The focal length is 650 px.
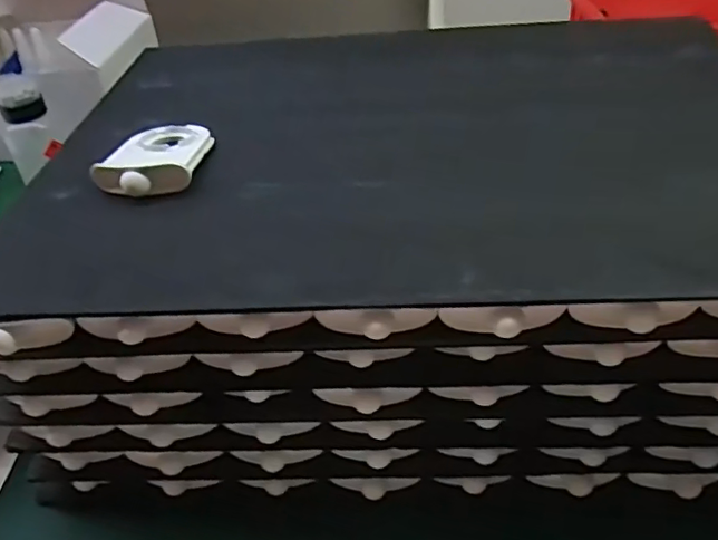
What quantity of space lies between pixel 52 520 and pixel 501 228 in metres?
0.32

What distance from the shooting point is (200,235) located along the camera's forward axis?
1.162ft

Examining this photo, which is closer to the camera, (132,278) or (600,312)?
(600,312)

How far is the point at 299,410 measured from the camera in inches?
13.92

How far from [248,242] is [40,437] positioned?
166 mm

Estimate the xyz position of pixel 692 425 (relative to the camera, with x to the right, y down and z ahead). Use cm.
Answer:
(17.7, 8.2, 34.2)

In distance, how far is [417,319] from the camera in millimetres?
306

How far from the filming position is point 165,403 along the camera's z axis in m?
0.35

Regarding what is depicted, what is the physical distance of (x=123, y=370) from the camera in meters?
0.33

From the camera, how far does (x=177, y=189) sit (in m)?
0.38

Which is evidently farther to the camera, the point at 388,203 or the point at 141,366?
the point at 388,203

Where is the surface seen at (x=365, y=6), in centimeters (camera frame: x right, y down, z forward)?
(1.7, -72.9, 178.3)

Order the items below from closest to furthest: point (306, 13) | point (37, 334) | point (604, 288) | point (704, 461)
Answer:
point (604, 288) → point (37, 334) → point (704, 461) → point (306, 13)

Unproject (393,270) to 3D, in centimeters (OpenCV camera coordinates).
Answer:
(1.6, 0.0, 31.1)

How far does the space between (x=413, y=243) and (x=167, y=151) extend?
0.580 feet

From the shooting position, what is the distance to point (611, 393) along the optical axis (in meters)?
0.33

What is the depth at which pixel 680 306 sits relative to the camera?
0.971 feet

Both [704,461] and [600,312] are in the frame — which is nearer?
[600,312]

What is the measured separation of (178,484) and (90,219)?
6.70 inches

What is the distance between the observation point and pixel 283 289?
0.999 ft

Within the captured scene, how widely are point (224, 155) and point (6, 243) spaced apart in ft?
0.45

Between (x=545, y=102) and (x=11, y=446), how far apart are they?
0.40 meters

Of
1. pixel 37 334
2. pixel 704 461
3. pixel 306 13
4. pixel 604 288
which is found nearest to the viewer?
pixel 604 288
